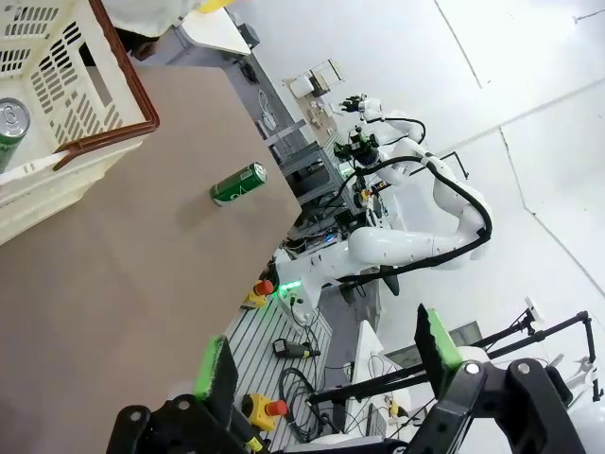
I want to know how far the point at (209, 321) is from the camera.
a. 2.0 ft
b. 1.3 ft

a

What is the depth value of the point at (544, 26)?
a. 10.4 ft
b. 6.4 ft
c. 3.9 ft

a

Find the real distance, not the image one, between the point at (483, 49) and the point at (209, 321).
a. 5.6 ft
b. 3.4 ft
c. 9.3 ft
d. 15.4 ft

d

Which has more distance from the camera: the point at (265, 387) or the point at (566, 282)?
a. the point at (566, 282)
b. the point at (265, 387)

a

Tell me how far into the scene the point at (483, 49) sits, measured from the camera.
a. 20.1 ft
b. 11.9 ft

b

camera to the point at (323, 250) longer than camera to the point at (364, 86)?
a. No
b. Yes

a

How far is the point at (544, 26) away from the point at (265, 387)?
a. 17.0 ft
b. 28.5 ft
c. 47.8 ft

a

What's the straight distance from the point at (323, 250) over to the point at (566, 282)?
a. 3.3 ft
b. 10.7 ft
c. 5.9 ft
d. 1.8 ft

b

